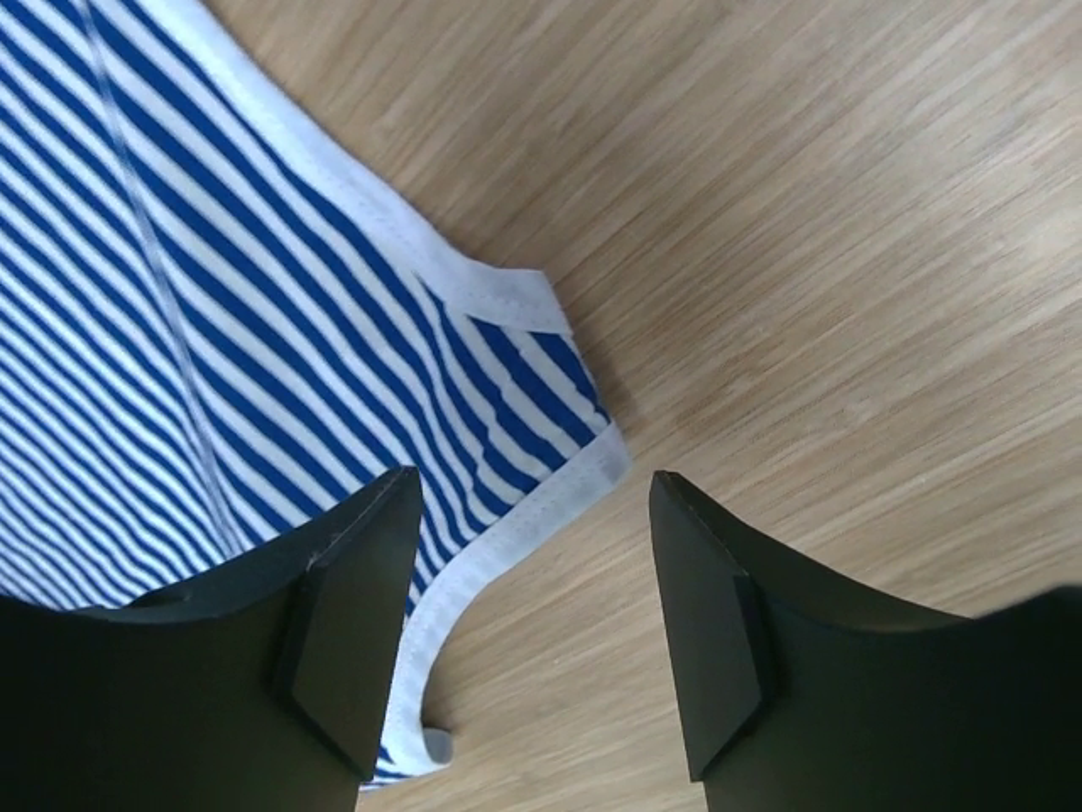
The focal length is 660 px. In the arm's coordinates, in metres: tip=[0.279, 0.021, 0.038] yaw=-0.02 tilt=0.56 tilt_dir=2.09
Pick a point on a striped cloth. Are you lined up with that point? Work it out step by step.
Striped cloth: at (242, 334)
Spot straight below the gripper: (549, 457)
Offset right in the picture ≈ -0.091 m
Offset up in the picture ≈ 0.020 m
Picture right, in the arm's axes = (cos(yaw), sin(yaw)) = (cos(-0.02), sin(-0.02)) = (1.000, -0.020)
Picture up, in the arm's axes = (-sin(yaw), cos(yaw)) = (0.020, 1.000)
Move = offset right * picture right + offset up * picture up = -0.091 * (1.000, -0.020) + 0.020 * (0.020, 1.000) = (-0.091, 0.022) m
Goal = tip + move = (0.279, 0.021) + (-0.091, 0.022) = (0.188, 0.043) m
Distance to move = sqrt((-0.091)^2 + 0.022^2) = 0.094 m
Lined up (within 0.02 m)? 0.094 >= 0.02, so no
